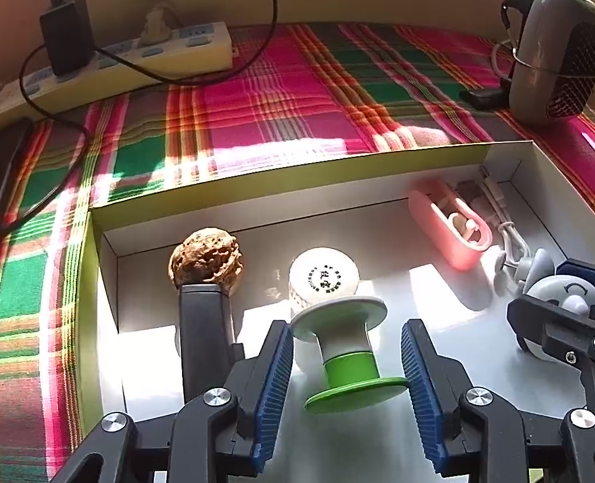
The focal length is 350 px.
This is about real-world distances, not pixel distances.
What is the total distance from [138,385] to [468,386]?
11.8 centimetres

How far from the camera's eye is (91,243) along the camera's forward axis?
127 mm

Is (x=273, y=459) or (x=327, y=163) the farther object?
(x=327, y=163)

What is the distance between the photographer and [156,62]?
0.841 feet

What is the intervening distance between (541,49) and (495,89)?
80 mm

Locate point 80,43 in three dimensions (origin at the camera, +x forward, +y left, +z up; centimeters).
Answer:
(23.9, 20.3, 17.3)

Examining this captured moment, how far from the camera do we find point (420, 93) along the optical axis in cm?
27.4

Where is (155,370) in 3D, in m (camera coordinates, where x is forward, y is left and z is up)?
(0.127, 0.058, -0.051)

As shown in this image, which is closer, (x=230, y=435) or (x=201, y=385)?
(x=230, y=435)

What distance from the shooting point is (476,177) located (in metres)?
0.182

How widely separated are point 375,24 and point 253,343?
0.427 meters

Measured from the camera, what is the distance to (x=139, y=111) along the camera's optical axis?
0.244 metres

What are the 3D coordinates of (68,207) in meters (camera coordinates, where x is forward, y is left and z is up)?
(0.183, 0.141, 0.020)

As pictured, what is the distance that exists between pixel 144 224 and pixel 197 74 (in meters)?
0.187

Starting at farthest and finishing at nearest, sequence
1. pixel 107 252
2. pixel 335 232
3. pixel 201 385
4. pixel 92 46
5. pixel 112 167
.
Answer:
pixel 92 46
pixel 112 167
pixel 335 232
pixel 107 252
pixel 201 385

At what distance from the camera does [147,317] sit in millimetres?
141

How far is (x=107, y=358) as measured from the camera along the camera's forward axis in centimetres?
11.7

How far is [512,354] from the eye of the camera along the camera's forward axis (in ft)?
0.435

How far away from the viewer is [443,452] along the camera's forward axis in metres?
0.062

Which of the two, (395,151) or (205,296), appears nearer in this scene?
(205,296)

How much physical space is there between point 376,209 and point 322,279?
2.50 inches

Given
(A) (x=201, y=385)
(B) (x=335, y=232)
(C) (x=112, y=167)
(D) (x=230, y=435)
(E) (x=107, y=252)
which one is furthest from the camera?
(C) (x=112, y=167)

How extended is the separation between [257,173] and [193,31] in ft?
0.786
